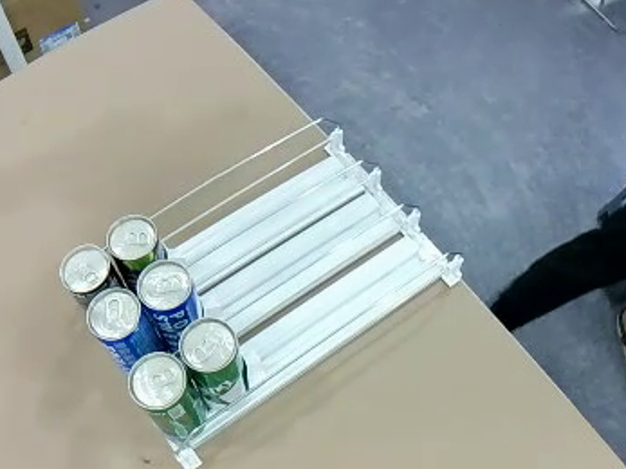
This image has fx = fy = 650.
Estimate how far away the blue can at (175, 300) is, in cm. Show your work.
Real span ≈ 4.6 cm
Endpoints: (150, 315), (194, 289)
Span in the image = sqrt((194 - 150)^2 + (315 - 289)^2) = 51 px
Depth = focal length * real span / span in the image = 650 * 4.6 / 51 = 58.6 cm
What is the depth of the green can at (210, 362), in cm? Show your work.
Real span ≈ 4.7 cm
Endpoints: (189, 371), (239, 351)
Span in the image = sqrt((239 - 189)^2 + (371 - 351)^2) = 54 px
Depth = focal length * real span / span in the image = 650 * 4.7 / 54 = 56.6 cm
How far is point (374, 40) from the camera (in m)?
2.090
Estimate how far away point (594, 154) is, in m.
1.999
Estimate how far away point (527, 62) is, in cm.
213.2
